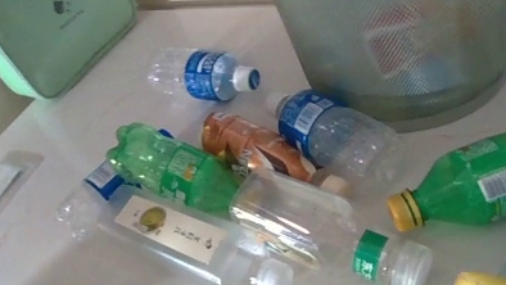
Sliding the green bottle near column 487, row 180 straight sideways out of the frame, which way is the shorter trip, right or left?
right
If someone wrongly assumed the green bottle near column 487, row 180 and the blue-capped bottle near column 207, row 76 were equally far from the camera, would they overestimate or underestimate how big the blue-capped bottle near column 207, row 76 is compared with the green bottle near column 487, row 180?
underestimate
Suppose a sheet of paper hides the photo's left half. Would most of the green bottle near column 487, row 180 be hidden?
no
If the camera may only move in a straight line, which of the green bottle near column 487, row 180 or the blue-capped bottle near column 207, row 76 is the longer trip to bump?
the blue-capped bottle
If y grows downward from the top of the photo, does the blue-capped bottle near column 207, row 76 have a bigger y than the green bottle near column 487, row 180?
no
